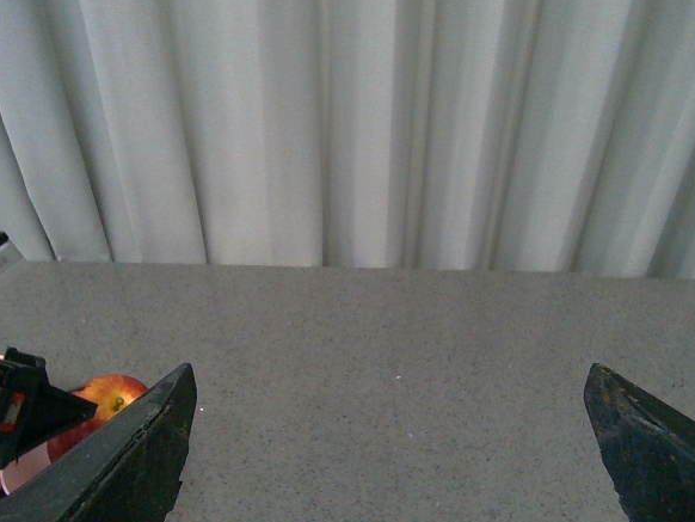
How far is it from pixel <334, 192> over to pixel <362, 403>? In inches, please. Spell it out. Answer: thirteen inches
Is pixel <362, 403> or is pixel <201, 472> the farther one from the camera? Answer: pixel <362, 403>
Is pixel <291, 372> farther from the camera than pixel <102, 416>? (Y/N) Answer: Y
